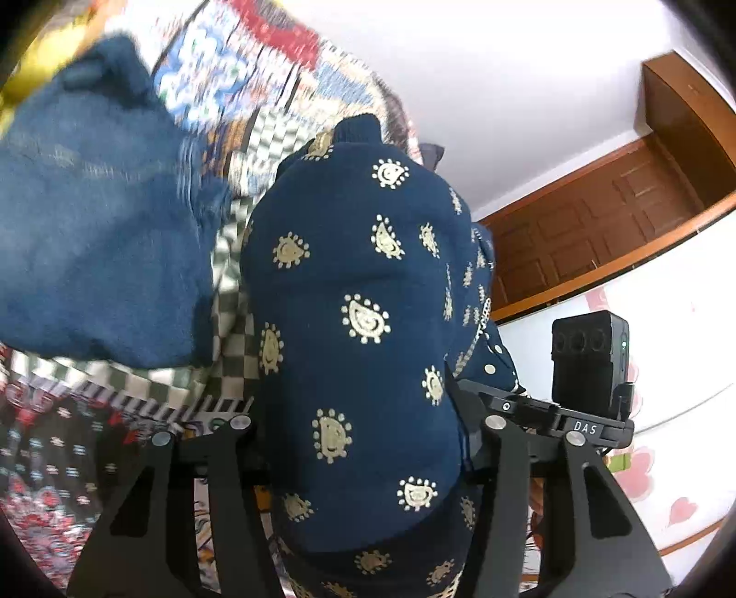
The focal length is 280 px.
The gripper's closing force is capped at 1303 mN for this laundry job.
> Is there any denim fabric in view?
Yes, on the left
> If I drew a straight line from the spot at (x=495, y=446) to the bunched navy garment at (x=359, y=295), how long would it be?
61 mm
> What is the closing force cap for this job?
The closing force is capped at 1303 mN.
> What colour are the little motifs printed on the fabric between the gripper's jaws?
Cream or pale gold
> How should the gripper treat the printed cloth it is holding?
Grip firmly, lift slowly, avoid snagging
